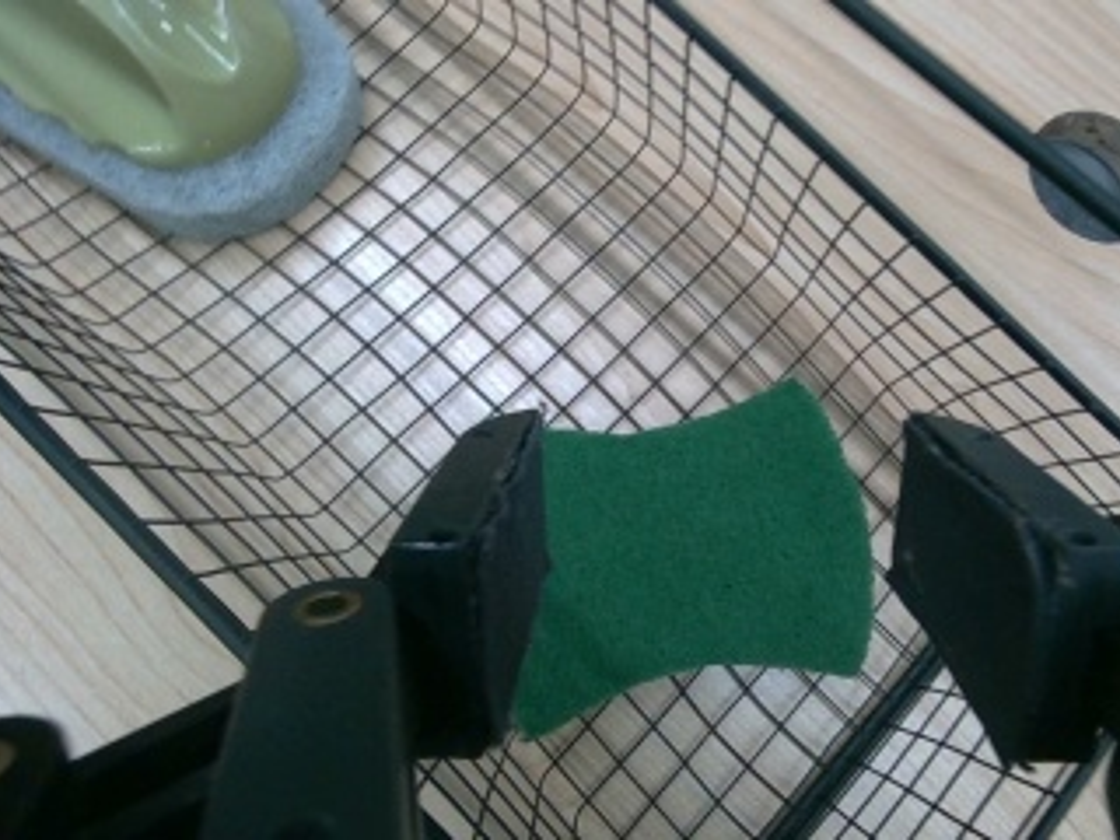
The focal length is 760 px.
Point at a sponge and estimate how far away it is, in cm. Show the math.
Pixel: (705, 530)
Edge pixels: (652, 431), (699, 665)
Size in pixels = √((699 − 652)² + (665 − 431)²) = 239 px
True size ≈ 5.7 cm
Depth = focal length × true size ÷ size in pixels = 760 × 5.7 ÷ 239 = 18.1 cm
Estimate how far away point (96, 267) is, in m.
0.212
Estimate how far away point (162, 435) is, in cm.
20.4
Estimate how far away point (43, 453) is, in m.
0.123
